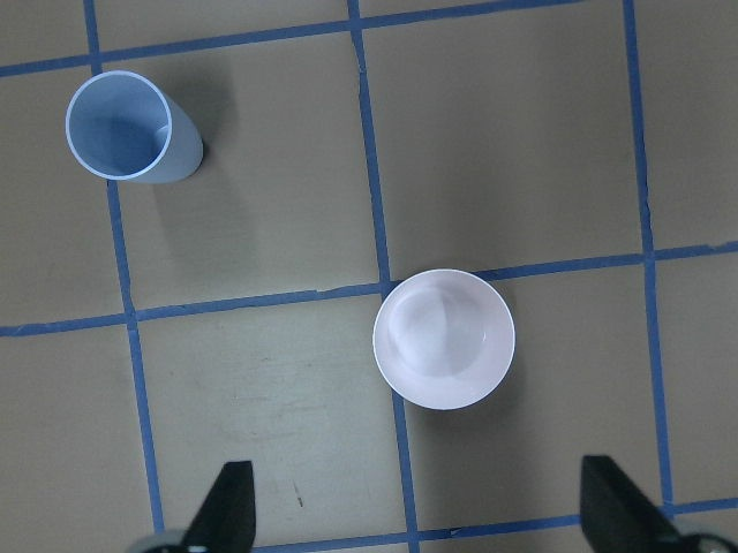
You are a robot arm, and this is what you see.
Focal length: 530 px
Need depth of the spot at (504, 111) from the camera. [inches] -> 18.9 inches
From the camera, how far is the pink bowl at pixel (444, 338), in inches? -> 19.4 inches
Report the depth value at the spot at (710, 129). [inches] -> 18.8 inches
what depth is the spot at (483, 249) at
[inches] -> 19.2 inches
